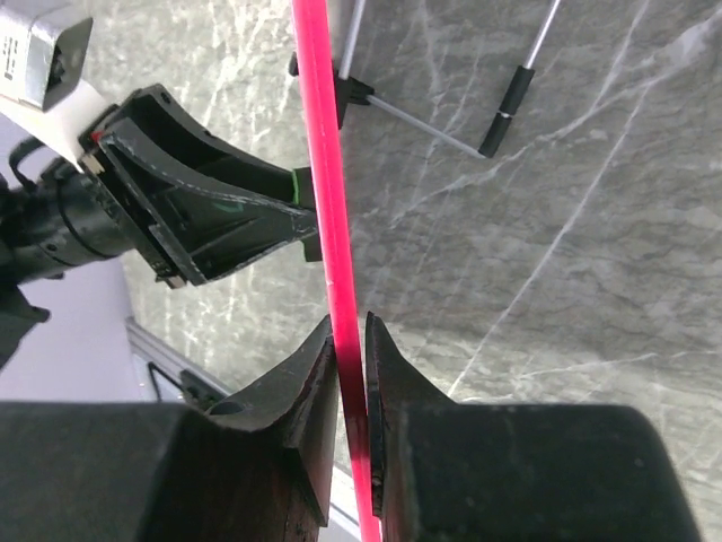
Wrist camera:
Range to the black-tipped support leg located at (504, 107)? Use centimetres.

27.3

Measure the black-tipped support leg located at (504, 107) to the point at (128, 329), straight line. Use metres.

0.802

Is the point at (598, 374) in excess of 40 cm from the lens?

no

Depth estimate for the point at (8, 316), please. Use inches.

10.4

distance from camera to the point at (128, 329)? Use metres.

0.828

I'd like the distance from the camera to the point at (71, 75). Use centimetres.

21.3

